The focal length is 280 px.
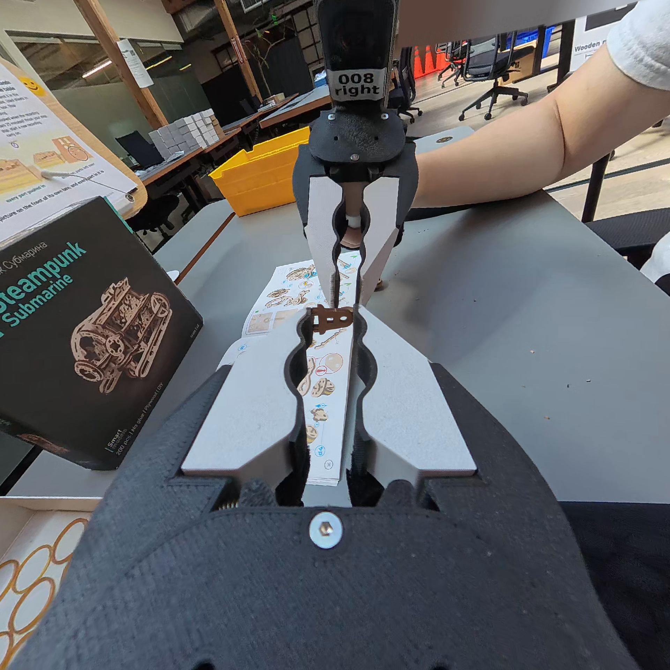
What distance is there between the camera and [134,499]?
0.06m

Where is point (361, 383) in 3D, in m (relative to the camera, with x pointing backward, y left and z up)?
(-0.238, -0.022, -0.041)

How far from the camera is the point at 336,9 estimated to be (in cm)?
14.6

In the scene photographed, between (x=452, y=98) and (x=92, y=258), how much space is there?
5.79 metres

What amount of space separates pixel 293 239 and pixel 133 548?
487 mm

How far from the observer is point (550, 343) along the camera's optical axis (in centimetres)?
21.4

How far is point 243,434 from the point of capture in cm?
7.2

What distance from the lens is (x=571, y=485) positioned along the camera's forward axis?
0.15 m

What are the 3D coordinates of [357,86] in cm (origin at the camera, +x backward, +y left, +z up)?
(-19.6, -1.5, 17.4)

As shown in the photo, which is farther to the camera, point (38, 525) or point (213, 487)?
point (38, 525)

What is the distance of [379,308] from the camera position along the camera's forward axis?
0.30 metres

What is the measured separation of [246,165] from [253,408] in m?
0.65

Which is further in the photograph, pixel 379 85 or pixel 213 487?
pixel 379 85

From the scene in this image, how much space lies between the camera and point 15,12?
11.638ft

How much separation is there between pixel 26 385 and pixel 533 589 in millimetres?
291

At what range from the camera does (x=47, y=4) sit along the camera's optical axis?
12.915ft

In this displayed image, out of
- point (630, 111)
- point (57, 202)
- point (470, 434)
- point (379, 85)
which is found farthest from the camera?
point (57, 202)

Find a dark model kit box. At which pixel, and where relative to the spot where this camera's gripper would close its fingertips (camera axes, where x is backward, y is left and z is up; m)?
(90, 326), offset (-0.089, 0.209, -0.007)
